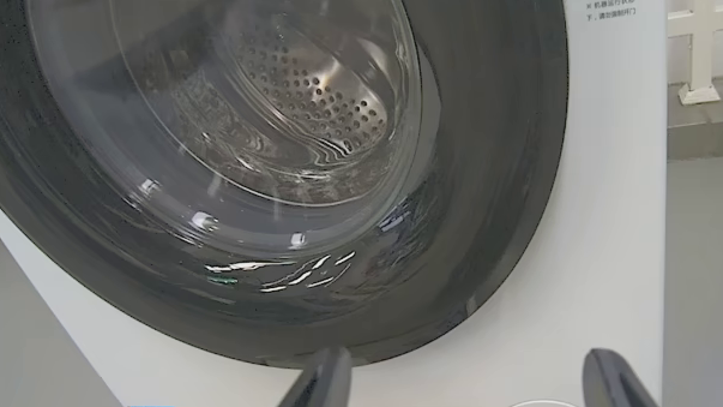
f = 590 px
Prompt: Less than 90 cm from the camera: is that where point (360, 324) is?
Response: Yep

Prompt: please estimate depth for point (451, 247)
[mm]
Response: 416 mm

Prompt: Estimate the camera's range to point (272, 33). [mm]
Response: 461 mm

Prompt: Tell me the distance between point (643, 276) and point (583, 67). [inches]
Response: 6.6 in

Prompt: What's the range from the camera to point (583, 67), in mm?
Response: 364 mm

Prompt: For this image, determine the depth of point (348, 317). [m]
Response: 0.474 m

